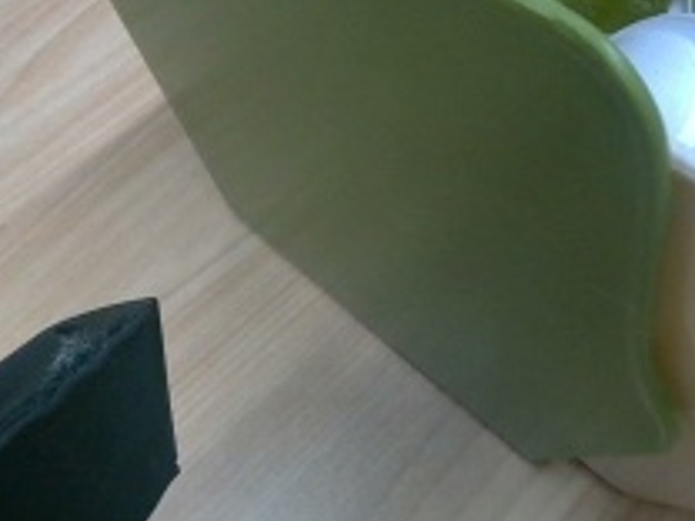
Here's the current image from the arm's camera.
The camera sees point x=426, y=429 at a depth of 17.9 centimeters.
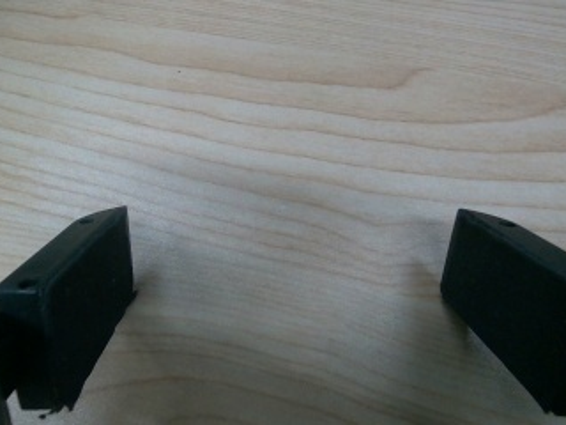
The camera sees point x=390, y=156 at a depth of 12.3 centimeters.
